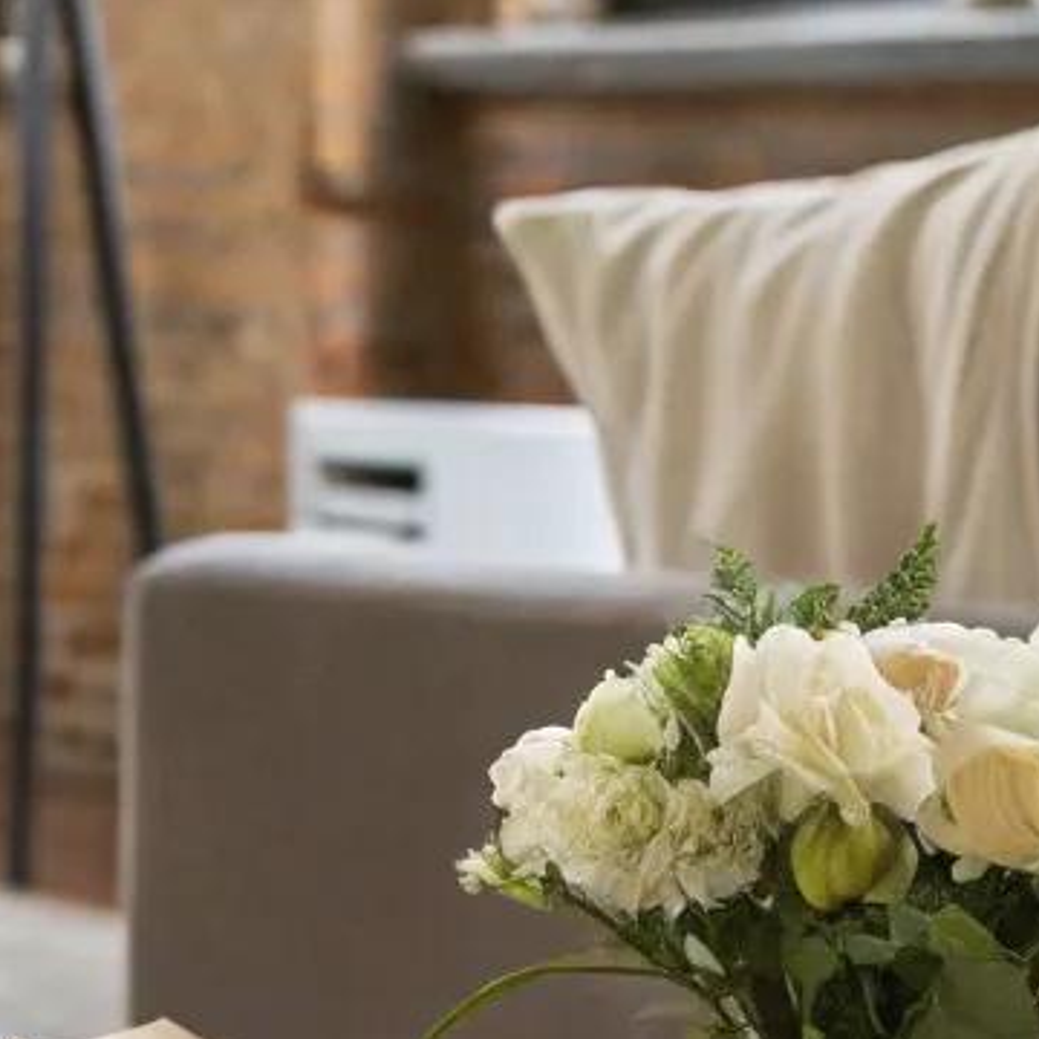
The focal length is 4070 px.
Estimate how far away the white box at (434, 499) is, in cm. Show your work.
Edges: (287, 482), (608, 490)
Physical size ≈ 32.4 cm
Apparent size = √((608 - 287)² + (490 - 482)²) = 321 px
Depth = focal length × physical size / apparent size = 4070 × 32.4 / 321 = 410.8 cm
